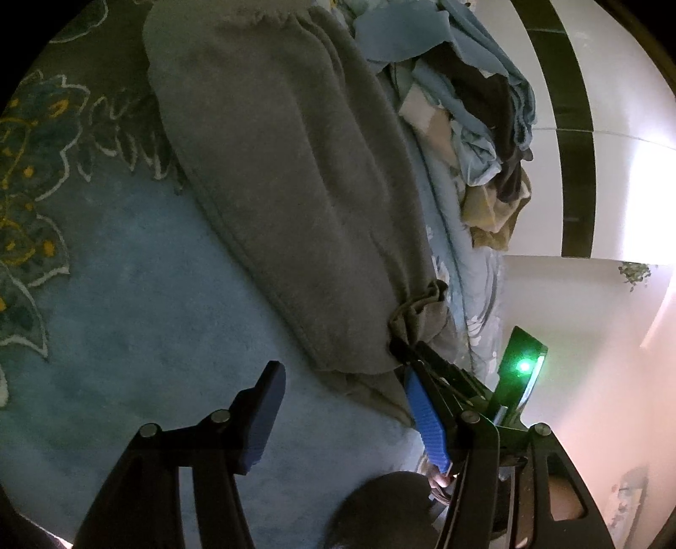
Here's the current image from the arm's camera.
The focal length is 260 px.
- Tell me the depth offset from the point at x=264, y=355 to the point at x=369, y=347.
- Around 5.6 cm.
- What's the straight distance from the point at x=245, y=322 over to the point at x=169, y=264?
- Around 5.8 cm.
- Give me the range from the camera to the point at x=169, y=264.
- Around 10.9 cm.
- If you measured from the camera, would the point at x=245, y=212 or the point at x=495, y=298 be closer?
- The point at x=245, y=212.
